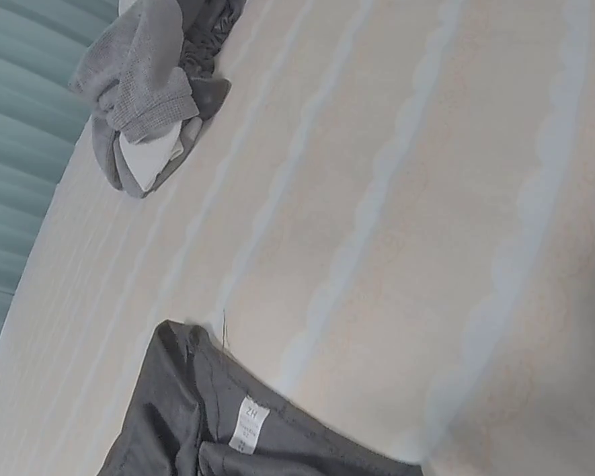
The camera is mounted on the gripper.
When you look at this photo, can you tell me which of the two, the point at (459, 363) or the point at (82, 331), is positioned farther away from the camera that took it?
The point at (82, 331)

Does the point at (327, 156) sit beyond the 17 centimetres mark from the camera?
Yes

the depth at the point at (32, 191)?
125.6 centimetres

